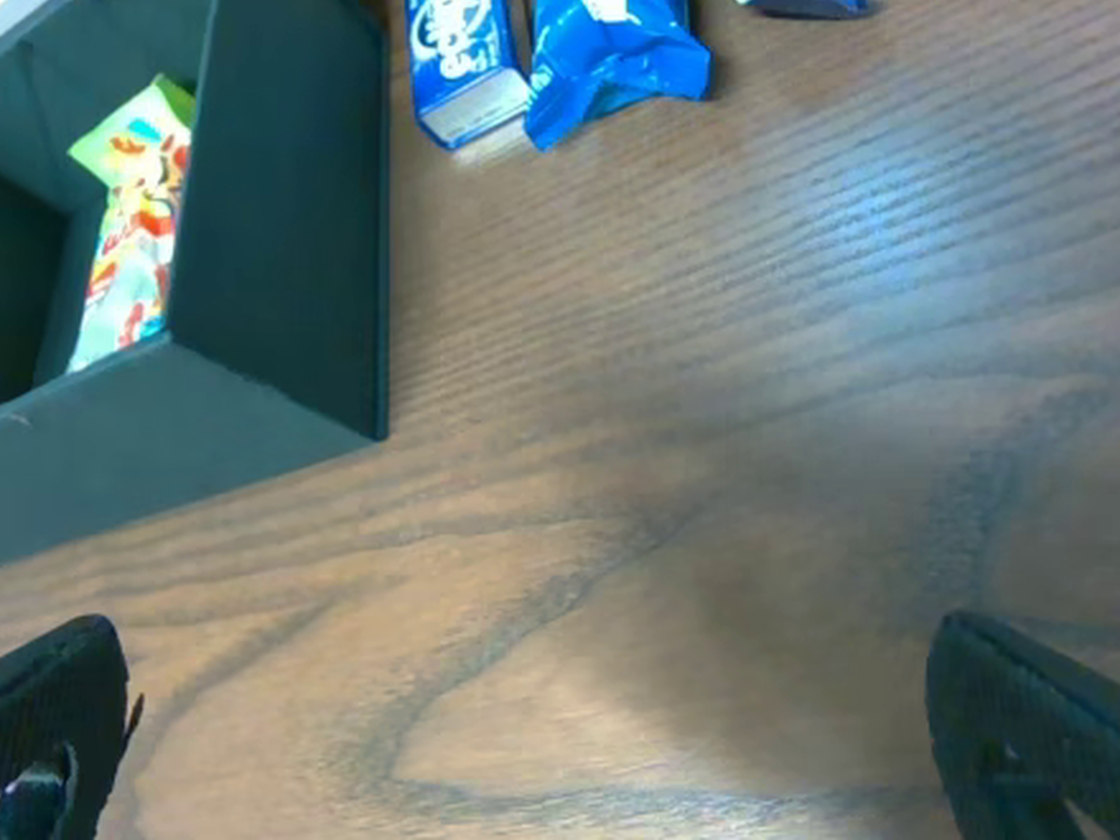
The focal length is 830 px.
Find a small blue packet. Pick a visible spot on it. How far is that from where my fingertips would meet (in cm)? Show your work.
Where the fingertips would meet: at (512, 681), depth ≈ 9.5 cm
Small blue packet: at (619, 54), depth ≈ 22.5 cm
Ahead = object depth - fingertip depth = 22.5 - 9.5 = 13.0 cm
Right of the fingertips ≈ 2.9 cm
Down from the fingertips ≈ -12.3 cm
Distance = √(ahead² + right² + down²) = √(13.0² + 2.9² + (-12.3)²) = 18.1 cm
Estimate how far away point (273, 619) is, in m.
0.24
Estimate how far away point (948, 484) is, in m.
0.17
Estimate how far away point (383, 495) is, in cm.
24.1
